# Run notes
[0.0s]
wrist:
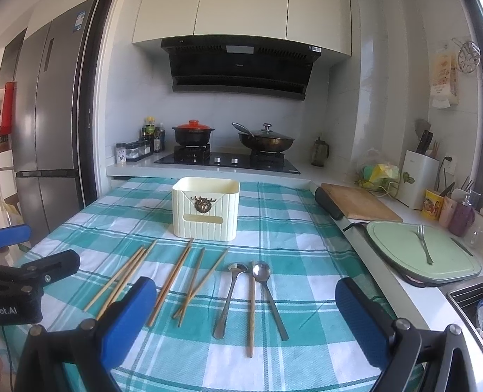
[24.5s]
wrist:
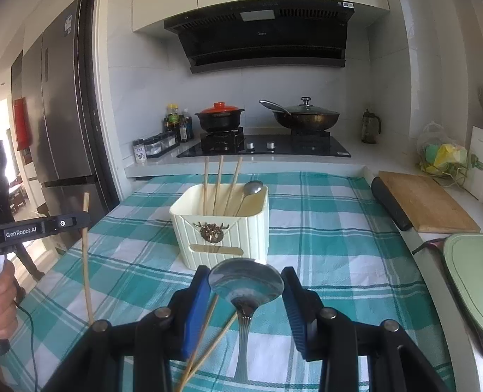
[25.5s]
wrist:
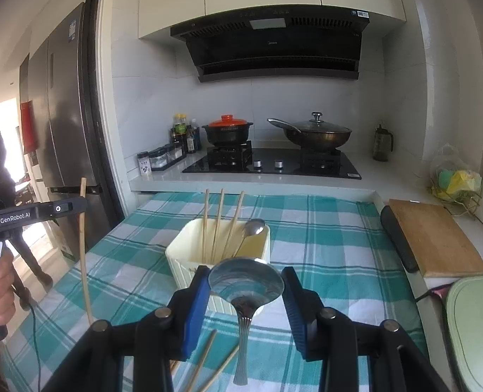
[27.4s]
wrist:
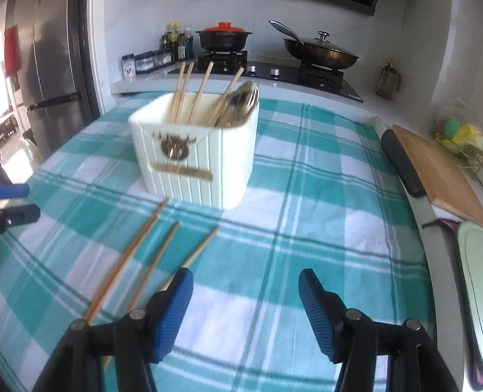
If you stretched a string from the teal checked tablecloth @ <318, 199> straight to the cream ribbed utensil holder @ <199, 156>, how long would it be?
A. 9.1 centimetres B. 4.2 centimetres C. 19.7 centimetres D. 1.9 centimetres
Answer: C
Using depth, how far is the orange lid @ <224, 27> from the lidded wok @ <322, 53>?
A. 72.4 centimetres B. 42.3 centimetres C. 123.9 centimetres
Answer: B
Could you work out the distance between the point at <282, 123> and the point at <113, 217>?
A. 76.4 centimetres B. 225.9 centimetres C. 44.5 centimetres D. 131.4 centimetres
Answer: C
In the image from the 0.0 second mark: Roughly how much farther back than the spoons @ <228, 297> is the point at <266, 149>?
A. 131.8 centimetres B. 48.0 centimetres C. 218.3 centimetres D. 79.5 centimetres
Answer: D
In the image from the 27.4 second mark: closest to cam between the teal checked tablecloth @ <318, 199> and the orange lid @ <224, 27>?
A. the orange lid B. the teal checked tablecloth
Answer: B
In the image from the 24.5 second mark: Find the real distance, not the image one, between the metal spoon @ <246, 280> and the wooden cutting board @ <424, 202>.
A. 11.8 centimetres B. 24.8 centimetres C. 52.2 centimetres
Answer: C
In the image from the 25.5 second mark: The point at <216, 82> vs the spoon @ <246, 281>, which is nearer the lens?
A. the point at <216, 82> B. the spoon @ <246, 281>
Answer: B
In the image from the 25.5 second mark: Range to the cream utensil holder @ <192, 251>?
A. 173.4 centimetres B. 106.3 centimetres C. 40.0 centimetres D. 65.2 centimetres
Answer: C
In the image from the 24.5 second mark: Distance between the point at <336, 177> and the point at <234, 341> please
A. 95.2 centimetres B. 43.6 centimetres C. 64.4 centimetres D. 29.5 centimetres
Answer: C
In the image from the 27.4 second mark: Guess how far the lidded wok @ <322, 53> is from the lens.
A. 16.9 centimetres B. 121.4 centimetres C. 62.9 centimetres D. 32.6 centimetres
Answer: C
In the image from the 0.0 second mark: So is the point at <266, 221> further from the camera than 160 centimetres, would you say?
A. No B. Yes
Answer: A
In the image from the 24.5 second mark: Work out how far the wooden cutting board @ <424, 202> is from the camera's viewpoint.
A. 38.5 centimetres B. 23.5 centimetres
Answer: A
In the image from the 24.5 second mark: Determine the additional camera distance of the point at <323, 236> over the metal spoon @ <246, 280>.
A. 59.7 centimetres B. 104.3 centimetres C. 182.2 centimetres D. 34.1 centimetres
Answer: D
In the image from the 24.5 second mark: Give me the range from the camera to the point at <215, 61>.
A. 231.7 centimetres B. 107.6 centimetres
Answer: B
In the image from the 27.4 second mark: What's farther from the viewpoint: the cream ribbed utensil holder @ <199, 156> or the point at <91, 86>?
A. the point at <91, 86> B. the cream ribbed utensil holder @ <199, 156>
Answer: A
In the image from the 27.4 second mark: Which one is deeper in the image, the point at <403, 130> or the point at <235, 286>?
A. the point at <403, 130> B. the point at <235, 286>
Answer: A
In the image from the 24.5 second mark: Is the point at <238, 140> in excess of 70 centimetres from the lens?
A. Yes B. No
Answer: A
